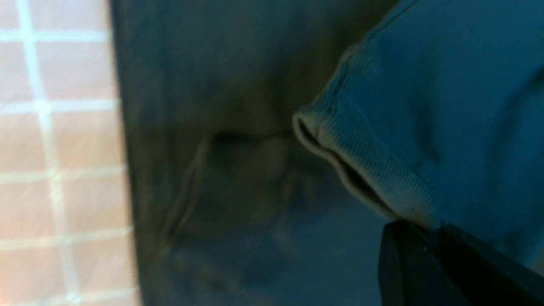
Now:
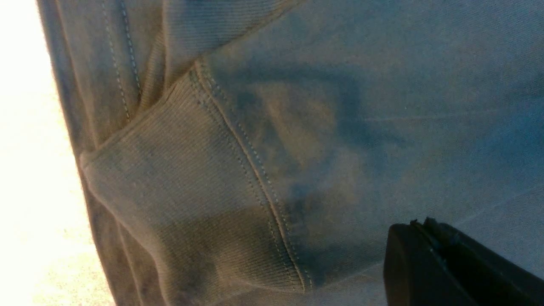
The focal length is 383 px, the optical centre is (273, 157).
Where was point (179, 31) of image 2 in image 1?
[211, 156]
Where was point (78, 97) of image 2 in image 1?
[144, 194]
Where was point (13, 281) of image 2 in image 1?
out of view
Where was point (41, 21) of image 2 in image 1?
[129, 148]
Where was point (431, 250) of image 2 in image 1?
on the gripper
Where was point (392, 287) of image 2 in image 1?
on the gripper
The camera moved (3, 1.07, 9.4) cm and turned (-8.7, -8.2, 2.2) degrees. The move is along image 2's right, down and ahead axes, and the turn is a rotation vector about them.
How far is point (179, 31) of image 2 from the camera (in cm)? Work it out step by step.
Match in image 1: (211, 156)
Lens distortion: small
With the camera's turn undone = (211, 156) rotated by (8.7, 8.2, -2.2) degrees = (265, 99)
Shift in x = 265 - 179 = 86 px
Pixels from centre = 265 - 273 = -8 px
Depth = (focal length · move right - pixels from centre · move ahead) / shift = (383 · 3 - (-8) · 9.4) / 86 = (1149 - (-75.2)) / 86 = 1224.2 / 86 = 14.2 cm
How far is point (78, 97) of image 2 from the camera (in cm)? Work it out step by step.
Match in image 1: (144, 194)
Lens distortion: small
With the camera's turn undone = (144, 194) rotated by (8.7, 8.2, -2.2) degrees = (203, 139)
Shift in x = 203 - 78 = 125 px
Pixels from centre = 203 - 273 = -70 px
Depth = (focal length · move right - pixels from centre · move ahead) / shift = (383 · 3 - (-70) · 9.4) / 125 = (1149 - (-658)) / 125 = 1807 / 125 = 14.5 cm
